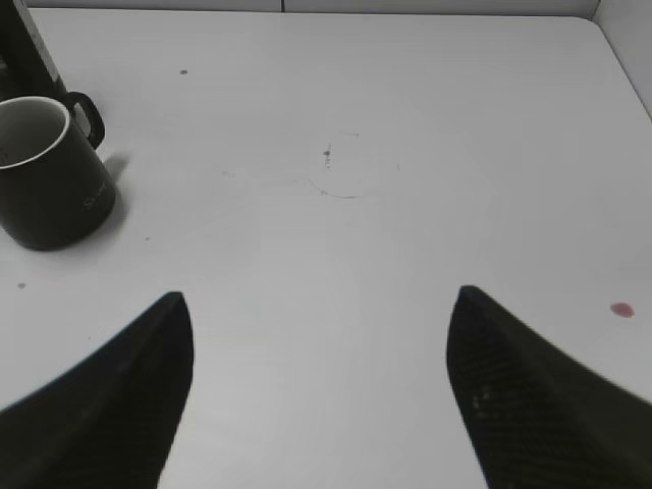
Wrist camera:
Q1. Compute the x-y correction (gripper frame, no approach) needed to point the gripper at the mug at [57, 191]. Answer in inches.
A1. left: 7.3; down: 2.1

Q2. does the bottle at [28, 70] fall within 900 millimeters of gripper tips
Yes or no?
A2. Yes

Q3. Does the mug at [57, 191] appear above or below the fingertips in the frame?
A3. Above

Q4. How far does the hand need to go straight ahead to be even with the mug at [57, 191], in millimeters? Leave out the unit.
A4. 245

